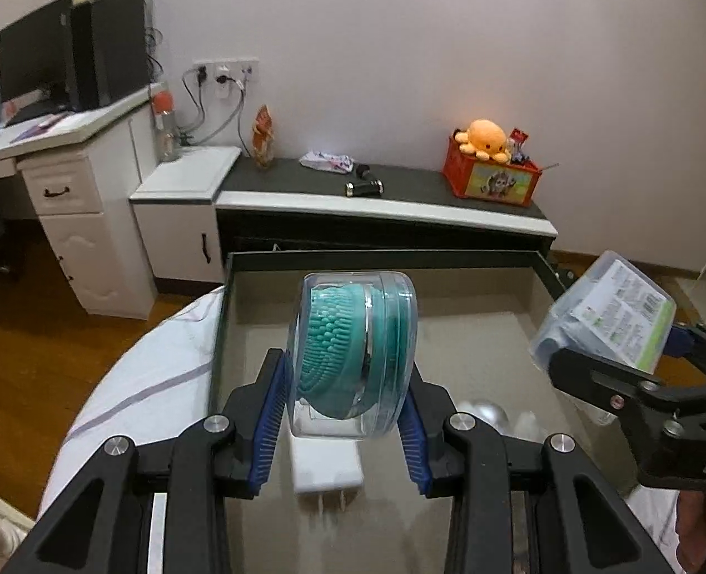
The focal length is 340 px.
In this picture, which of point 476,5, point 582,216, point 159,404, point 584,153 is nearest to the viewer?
point 159,404

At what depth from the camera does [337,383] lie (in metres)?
0.092

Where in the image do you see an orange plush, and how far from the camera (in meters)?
[486, 139], 1.021 meters

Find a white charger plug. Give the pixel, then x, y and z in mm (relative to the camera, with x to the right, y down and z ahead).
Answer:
(326, 465), at (-14, 102, 175)

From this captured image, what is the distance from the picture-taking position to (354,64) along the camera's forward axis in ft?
3.334

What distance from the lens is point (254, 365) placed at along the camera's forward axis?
0.796ft

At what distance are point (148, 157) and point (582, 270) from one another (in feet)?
7.026

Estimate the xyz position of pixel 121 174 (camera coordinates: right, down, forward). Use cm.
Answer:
(-70.9, -33.8, 83.5)

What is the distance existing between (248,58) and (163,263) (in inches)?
31.63

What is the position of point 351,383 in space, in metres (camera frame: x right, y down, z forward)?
(0.000, 0.027, 0.092)

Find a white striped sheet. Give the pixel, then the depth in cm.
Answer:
(142, 404), 20.0 cm

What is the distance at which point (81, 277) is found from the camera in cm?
92.3

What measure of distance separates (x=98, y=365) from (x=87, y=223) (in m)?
0.488

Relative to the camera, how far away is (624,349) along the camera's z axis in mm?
108

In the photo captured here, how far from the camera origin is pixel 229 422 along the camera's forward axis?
0.252ft

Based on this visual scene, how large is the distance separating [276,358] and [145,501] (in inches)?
2.45

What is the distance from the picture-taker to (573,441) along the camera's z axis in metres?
0.068

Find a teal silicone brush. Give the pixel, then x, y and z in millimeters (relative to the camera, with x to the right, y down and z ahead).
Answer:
(354, 347), at (1, 17, 95)

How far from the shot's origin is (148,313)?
1.107 meters

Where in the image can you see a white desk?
(36, 147)

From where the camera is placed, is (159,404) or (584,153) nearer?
(159,404)

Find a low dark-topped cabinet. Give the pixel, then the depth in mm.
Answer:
(398,193), 1113 mm

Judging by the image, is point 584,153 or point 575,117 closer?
point 575,117
